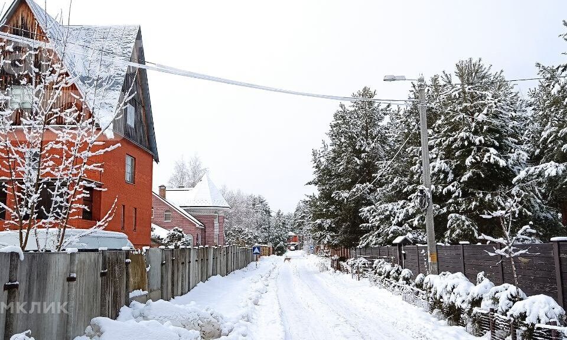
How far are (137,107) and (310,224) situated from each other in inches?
723

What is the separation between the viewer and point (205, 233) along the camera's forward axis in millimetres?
53281

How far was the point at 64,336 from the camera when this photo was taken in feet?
19.6

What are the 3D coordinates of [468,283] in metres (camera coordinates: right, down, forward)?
(4.16, 2.55, 9.84)

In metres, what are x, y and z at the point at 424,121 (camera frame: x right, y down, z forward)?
(4.34, -1.49, 13.43)

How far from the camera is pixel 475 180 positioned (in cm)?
2195

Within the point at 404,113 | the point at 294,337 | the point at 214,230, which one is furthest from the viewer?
the point at 214,230

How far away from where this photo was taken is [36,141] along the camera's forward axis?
6957 millimetres

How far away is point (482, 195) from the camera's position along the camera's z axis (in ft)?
69.0

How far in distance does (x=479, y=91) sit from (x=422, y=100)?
10457 millimetres

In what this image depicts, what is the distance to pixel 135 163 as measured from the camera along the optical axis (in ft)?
78.9

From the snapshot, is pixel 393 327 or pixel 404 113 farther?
pixel 404 113

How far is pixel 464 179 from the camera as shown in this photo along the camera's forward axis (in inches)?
832

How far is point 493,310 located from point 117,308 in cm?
717

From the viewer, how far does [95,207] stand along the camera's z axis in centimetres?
1986

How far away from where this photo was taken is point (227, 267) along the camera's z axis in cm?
2655

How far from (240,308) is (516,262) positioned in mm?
7144

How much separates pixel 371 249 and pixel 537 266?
49.7ft

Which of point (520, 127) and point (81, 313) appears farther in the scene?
point (520, 127)

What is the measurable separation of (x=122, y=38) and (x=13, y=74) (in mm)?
7046

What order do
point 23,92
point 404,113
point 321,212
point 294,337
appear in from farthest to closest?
point 321,212, point 404,113, point 294,337, point 23,92

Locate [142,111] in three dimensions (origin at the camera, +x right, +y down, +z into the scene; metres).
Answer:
(-8.03, -3.30, 24.84)

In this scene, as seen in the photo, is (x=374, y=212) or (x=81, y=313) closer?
(x=81, y=313)
